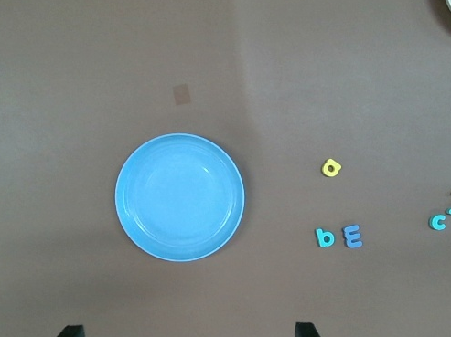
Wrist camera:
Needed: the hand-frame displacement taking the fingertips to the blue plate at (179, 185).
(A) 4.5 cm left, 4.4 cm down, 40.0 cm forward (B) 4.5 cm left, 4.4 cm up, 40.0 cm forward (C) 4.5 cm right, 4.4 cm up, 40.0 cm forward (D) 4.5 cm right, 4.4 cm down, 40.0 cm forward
(B) 4.5 cm left, 4.4 cm up, 40.0 cm forward
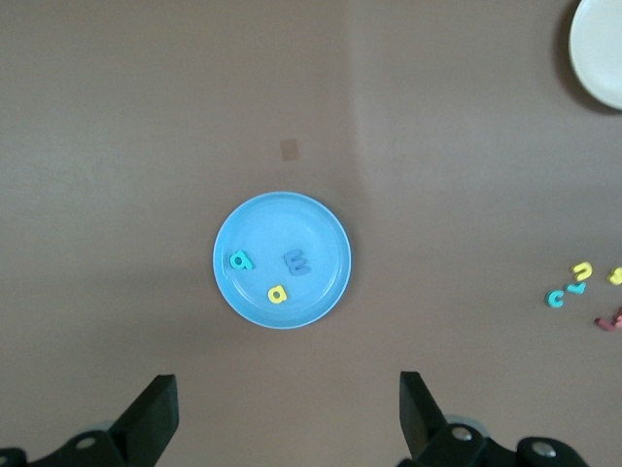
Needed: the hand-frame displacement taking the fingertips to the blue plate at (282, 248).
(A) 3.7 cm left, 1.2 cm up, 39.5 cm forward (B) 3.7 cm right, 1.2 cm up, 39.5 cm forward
(A) 3.7 cm left, 1.2 cm up, 39.5 cm forward
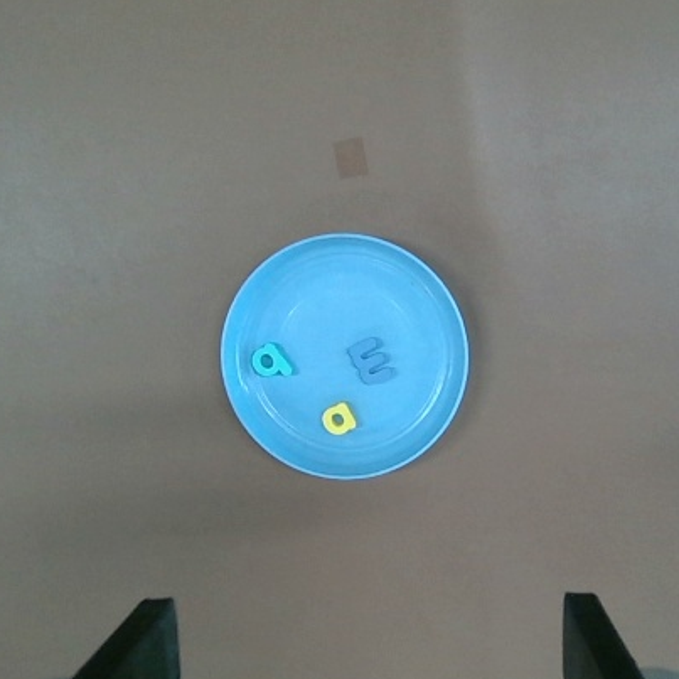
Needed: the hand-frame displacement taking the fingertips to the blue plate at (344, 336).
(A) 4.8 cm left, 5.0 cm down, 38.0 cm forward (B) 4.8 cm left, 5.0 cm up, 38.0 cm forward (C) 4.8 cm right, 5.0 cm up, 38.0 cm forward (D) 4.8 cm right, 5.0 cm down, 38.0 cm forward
(B) 4.8 cm left, 5.0 cm up, 38.0 cm forward
